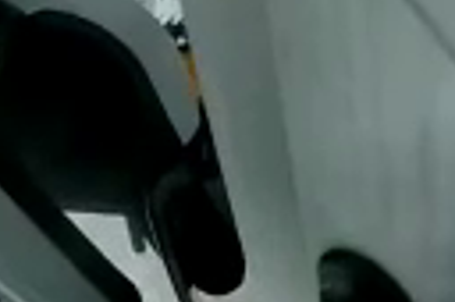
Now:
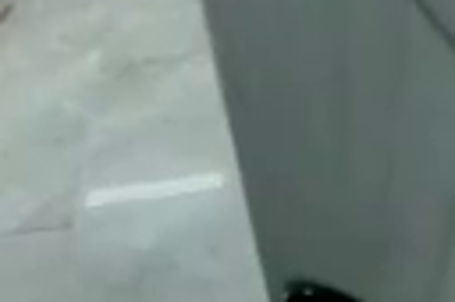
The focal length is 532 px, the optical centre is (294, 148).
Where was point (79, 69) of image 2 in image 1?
out of view
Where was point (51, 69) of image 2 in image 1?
out of view
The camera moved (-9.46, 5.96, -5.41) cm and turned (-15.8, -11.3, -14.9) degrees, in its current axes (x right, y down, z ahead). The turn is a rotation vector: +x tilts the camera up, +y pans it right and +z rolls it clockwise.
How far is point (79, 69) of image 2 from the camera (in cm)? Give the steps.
In image 1: out of view, so can't triangulate
Estimated depth ≈ 109.9 cm
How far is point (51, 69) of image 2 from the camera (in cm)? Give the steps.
In image 1: out of view, so can't triangulate
Estimated depth ≈ 110.7 cm
